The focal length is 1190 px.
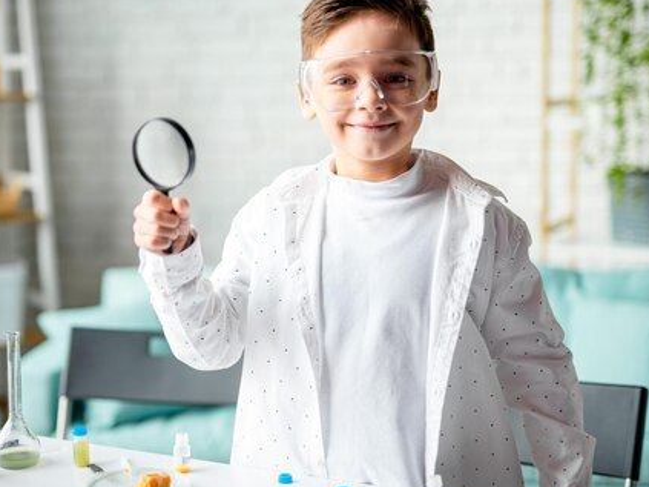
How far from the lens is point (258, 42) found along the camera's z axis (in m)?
4.61

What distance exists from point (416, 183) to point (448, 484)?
456mm

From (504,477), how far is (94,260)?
3358 millimetres

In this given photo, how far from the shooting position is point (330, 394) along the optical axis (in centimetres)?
178

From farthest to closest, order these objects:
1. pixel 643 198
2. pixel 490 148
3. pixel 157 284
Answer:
1. pixel 490 148
2. pixel 643 198
3. pixel 157 284

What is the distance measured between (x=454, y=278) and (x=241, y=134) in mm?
2971

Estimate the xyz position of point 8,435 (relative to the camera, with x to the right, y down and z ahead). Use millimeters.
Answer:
(-468, 284, 1747)

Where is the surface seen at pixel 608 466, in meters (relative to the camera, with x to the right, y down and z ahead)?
(0.47, 0.37, 1.98)

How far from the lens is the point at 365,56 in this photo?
69.4 inches

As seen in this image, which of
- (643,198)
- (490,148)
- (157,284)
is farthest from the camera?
(490,148)

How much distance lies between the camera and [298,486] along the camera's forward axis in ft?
5.33

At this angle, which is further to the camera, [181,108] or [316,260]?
[181,108]

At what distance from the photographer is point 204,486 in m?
1.63

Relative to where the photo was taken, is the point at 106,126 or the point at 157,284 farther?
the point at 106,126

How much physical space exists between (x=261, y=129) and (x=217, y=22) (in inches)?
18.0

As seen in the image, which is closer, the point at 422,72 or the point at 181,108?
the point at 422,72

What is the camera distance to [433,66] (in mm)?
1814

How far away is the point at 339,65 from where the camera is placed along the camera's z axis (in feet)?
5.81

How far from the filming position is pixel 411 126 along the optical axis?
1.78 meters

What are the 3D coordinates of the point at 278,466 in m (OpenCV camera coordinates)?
(-0.07, 0.34, 1.80)

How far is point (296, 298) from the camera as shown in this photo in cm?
180

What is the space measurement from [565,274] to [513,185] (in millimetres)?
760

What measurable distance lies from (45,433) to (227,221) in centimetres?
150
